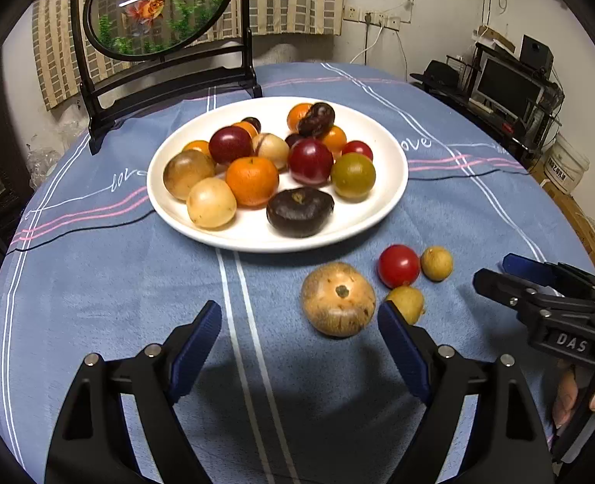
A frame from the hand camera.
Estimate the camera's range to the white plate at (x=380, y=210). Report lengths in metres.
The white plate at (x=380, y=210) has a depth from the camera of 0.158 m.
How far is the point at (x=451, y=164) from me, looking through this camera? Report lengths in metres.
The z-distance from the camera to the point at (x=451, y=164) is 0.251 m.
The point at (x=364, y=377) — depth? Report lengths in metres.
In camera coordinates, the point at (x=364, y=377) has a depth of 0.120 m.
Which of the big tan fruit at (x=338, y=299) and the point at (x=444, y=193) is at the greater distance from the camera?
Of the big tan fruit at (x=338, y=299) and the point at (x=444, y=193), the one with the larger depth is the point at (x=444, y=193).
